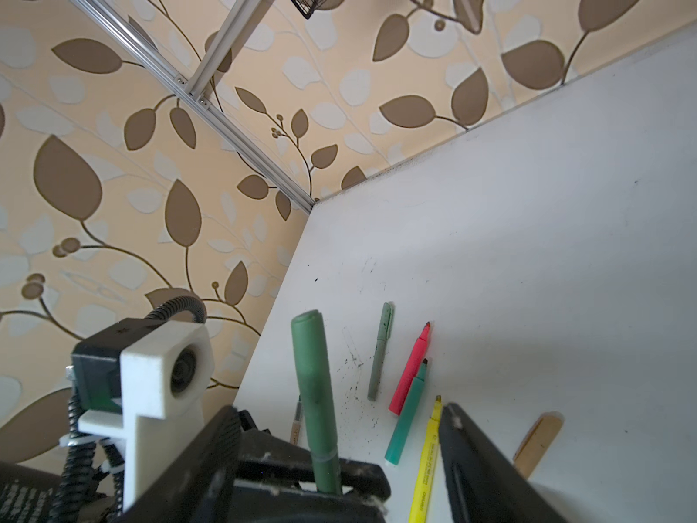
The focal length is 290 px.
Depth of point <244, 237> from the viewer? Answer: roughly 79 cm
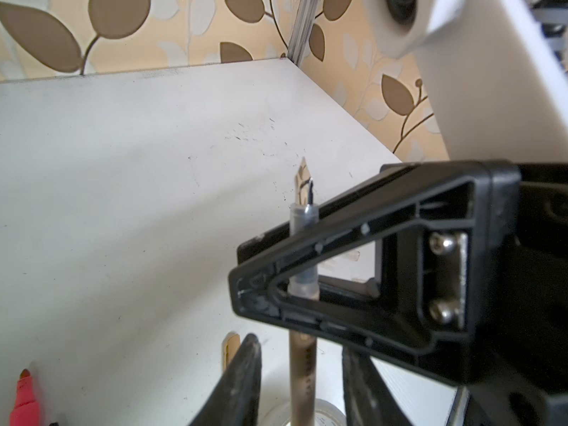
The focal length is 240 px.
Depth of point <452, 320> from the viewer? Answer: roughly 7 cm
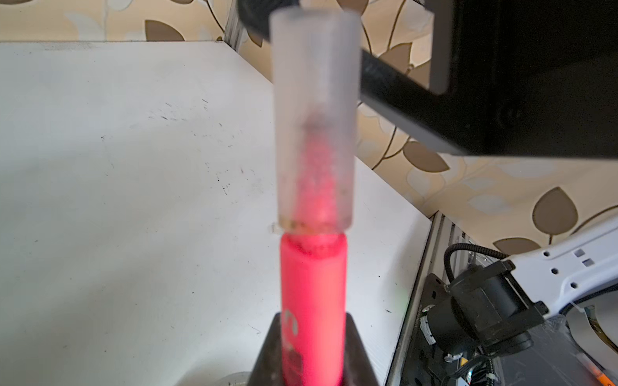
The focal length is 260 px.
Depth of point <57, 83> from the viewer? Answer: roughly 39 cm
